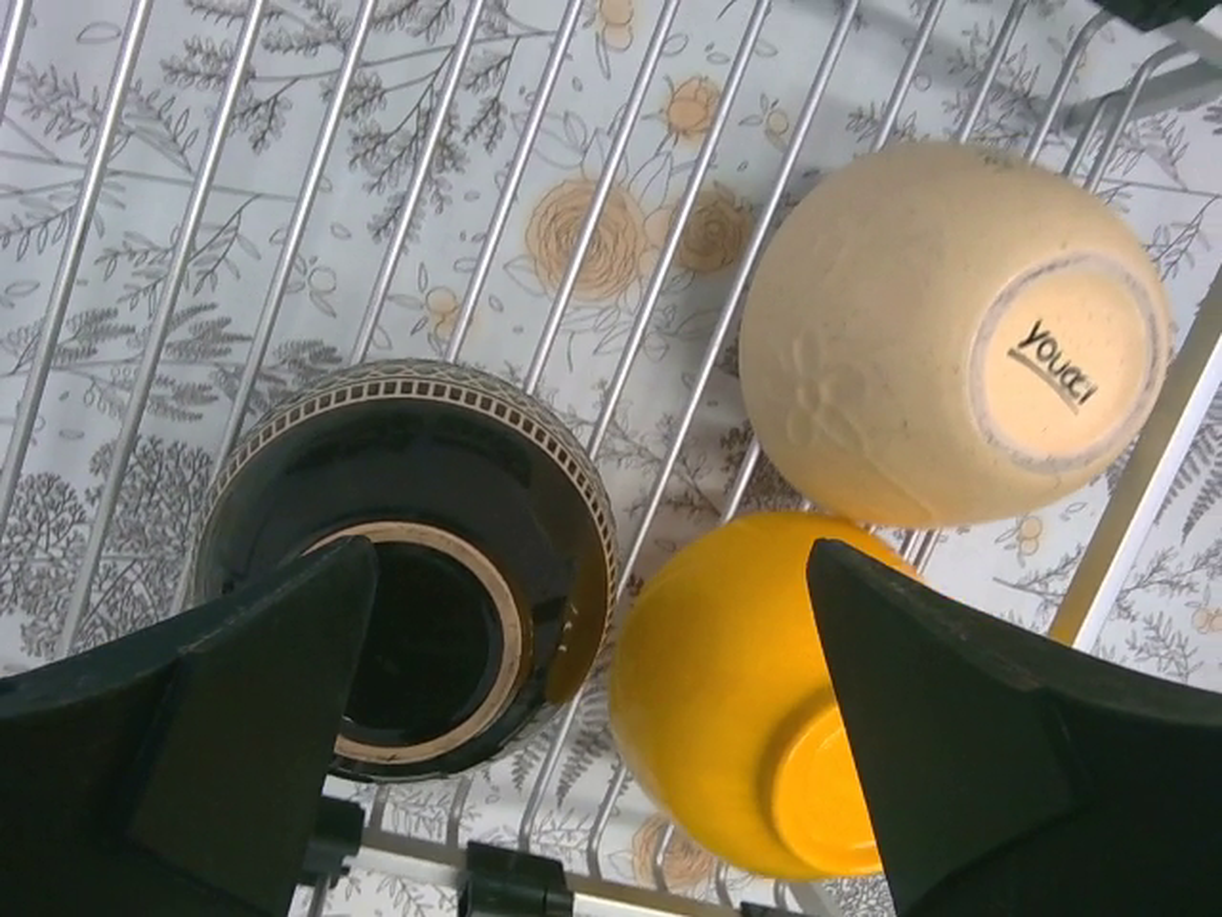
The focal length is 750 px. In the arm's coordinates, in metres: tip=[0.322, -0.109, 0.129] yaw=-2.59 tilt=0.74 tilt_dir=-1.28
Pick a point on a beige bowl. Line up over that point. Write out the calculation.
Beige bowl: pixel (957, 329)
Where the gripper would land: (561, 521)
Gap right in the picture: about 0.083 m
Gap up in the picture: about 0.045 m
Picture right, in the arm's axes = (cos(yaw), sin(yaw)) = (cos(-2.59), sin(-2.59)) = (-0.852, -0.524)
Picture up, in the arm's axes = (-sin(yaw), cos(yaw)) = (0.524, -0.852)
Move = gap right * picture right + gap up * picture up = 0.083 * (-0.852, -0.524) + 0.045 * (0.524, -0.852) = (-0.047, -0.082) m
New position = tip + move = (0.322, -0.109) + (-0.047, -0.082) = (0.275, -0.191) m
Length of the move = sqrt((-0.047)^2 + (-0.082)^2) = 0.095 m
Lined up before the move (within 0.02 m)? 0.095 >= 0.02, so no
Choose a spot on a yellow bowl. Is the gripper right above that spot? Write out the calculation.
Yellow bowl: pixel (728, 726)
Where the gripper would land: (561, 521)
Gap right in the picture: about 0.042 m
Gap up in the picture: about -0.054 m
Picture right, in the arm's axes = (cos(yaw), sin(yaw)) = (cos(-2.59), sin(-2.59)) = (-0.852, -0.524)
Picture up, in the arm's axes = (-sin(yaw), cos(yaw)) = (0.524, -0.852)
Move = gap right * picture right + gap up * picture up = 0.042 * (-0.852, -0.524) + (-0.054) * (0.524, -0.852) = (-0.064, 0.024) m
New position = tip + move = (0.322, -0.109) + (-0.064, 0.024) = (0.258, -0.085) m
Length of the move = sqrt((-0.064)^2 + 0.024^2) = 0.068 m
Lined up (within 0.02 m)? 0.068 >= 0.02, so no
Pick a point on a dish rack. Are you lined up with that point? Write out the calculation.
Dish rack: pixel (1100, 119)
Where the gripper would land: (561, 521)
Gap right in the picture: about 0.200 m
Gap up in the picture: about 0.120 m
Picture right, in the arm's axes = (cos(yaw), sin(yaw)) = (cos(-2.59), sin(-2.59)) = (-0.852, -0.524)
Picture up, in the arm's axes = (-sin(yaw), cos(yaw)) = (0.524, -0.852)
Move = gap right * picture right + gap up * picture up = 0.200 * (-0.852, -0.524) + 0.120 * (0.524, -0.852) = (-0.108, -0.207) m
New position = tip + move = (0.322, -0.109) + (-0.108, -0.207) = (0.214, -0.316) m
Length of the move = sqrt((-0.108)^2 + (-0.207)^2) = 0.233 m
Lined up (within 0.02 m)? 0.233 >= 0.02, so no
